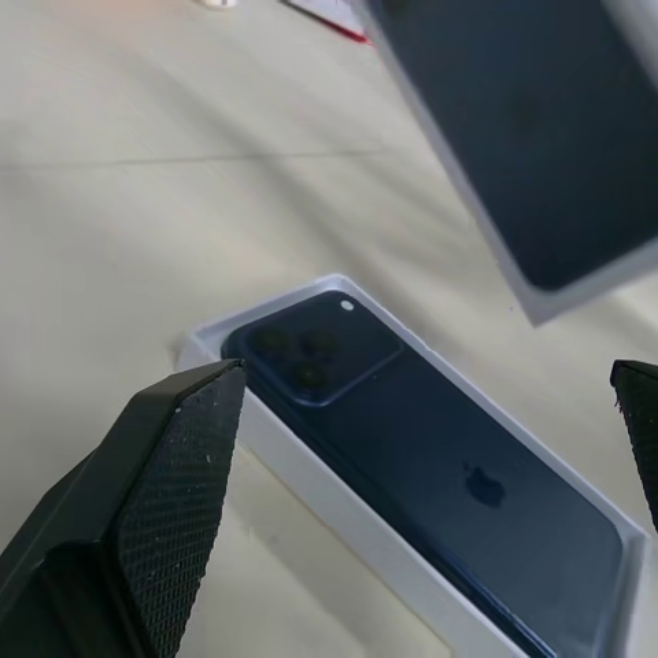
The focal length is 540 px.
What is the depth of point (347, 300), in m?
0.233
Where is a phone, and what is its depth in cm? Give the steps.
Location: (436, 480)
Endpoints: (274, 312), (612, 627)
Size in the image = sqrt((612 - 274)**2 + (627 - 312)**2) = 462 px
Real size ~ 15.7 cm
Distance from the camera = focal length * real size / size in the image = 540 * 15.7 / 462 = 18.4 cm
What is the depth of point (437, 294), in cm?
31.0
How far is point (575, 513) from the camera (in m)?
0.203
